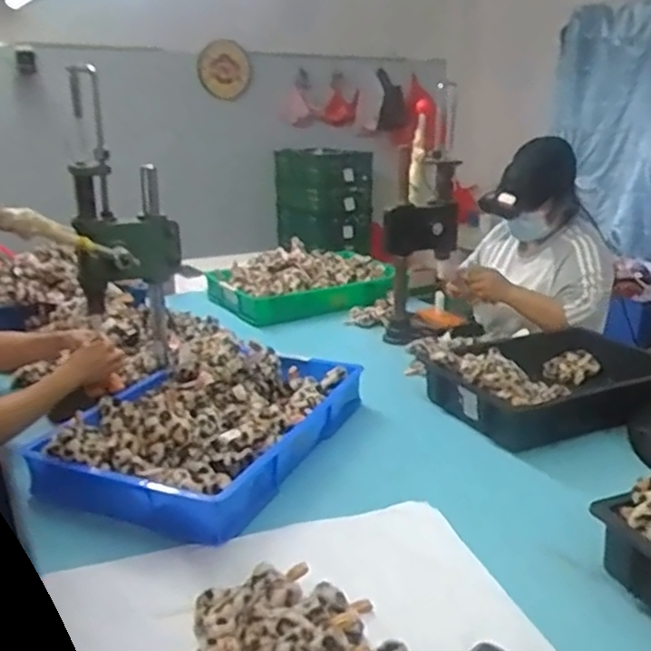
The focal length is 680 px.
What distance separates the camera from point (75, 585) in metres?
0.896

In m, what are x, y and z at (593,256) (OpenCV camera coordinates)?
(0.680, -0.176, 1.721)

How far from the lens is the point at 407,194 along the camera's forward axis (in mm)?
1808

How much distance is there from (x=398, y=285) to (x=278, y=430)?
99.2 cm

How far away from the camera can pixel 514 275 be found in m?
1.920

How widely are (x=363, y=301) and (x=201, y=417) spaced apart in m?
0.923

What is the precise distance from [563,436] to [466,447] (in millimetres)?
172

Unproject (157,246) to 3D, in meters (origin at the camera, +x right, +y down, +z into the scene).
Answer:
(-0.352, -0.166, 1.418)

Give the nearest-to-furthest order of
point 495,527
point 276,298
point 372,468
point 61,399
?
point 495,527 < point 372,468 < point 61,399 < point 276,298

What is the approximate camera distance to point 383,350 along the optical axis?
174.7 cm

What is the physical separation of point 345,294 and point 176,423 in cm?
100.3

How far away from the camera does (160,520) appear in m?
0.970

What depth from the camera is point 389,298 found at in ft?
6.369

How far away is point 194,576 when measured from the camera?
2.880 ft

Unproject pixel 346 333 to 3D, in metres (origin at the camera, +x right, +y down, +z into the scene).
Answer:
(0.058, 0.021, 1.861)

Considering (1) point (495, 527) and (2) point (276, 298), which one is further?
(2) point (276, 298)

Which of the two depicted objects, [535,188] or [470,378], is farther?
[535,188]

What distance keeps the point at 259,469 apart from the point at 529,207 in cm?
111.3

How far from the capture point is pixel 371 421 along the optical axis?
136.4 centimetres

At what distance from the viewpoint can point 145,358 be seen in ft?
4.821

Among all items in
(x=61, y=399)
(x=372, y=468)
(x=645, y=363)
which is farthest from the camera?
(x=645, y=363)

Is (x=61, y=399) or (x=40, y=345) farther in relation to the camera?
(x=40, y=345)

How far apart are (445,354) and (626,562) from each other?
584 millimetres
